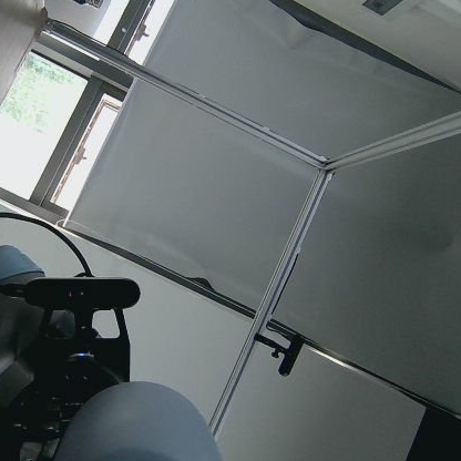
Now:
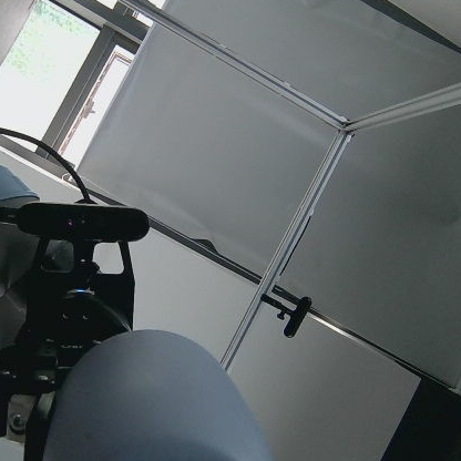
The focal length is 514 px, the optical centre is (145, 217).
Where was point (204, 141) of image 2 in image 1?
[194, 181]
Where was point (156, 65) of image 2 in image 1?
[144, 111]
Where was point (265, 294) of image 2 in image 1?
[258, 333]
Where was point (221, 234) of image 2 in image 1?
[216, 271]
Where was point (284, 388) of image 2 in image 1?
[289, 425]
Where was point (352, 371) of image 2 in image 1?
[357, 404]
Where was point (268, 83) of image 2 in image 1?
[248, 129]
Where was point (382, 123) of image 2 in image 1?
[359, 162]
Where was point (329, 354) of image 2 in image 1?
[332, 387]
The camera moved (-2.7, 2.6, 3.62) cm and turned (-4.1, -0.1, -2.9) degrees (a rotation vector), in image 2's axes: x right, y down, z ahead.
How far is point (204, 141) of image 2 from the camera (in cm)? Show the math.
Match in image 1: (194, 181)
Lens distortion: small
With the camera's turn undone = (194, 181) rotated by (4.1, 0.1, 2.9) degrees = (198, 146)
Disparity in x = 198 - 204 = -6 px, too small to triangulate
Depth ≈ 285.9 cm
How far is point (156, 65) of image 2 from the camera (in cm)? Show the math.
Match in image 1: (144, 111)
Lens distortion: small
With the camera's turn undone = (144, 111) rotated by (4.1, 0.1, 2.9) degrees = (151, 72)
Disparity in y = 72 - 65 = 7 px, too small to triangulate
Depth ≈ 282.8 cm
